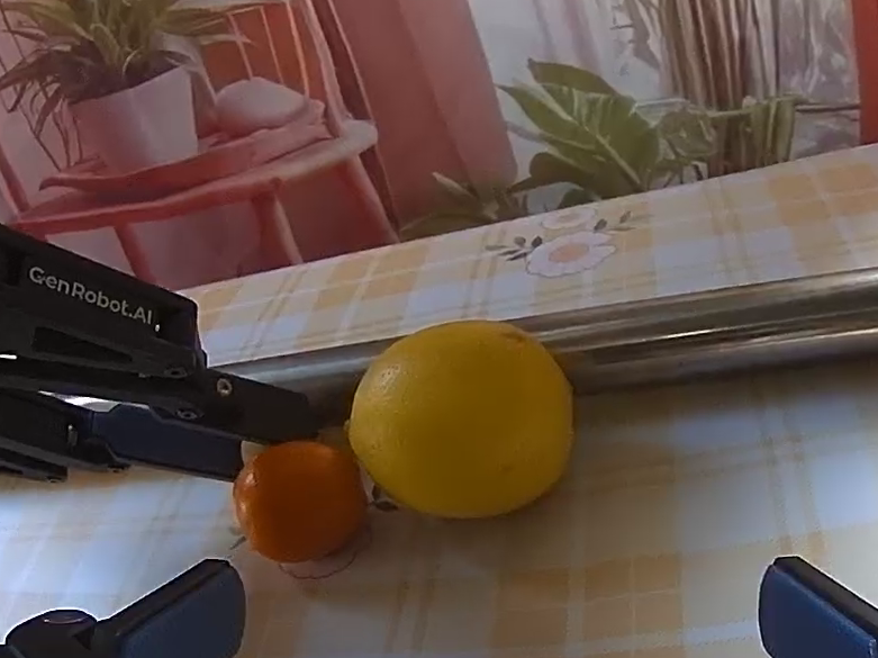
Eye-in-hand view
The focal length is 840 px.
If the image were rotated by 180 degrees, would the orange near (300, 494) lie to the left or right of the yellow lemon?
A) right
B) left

A

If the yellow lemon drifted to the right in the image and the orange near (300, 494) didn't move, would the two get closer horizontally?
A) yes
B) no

B

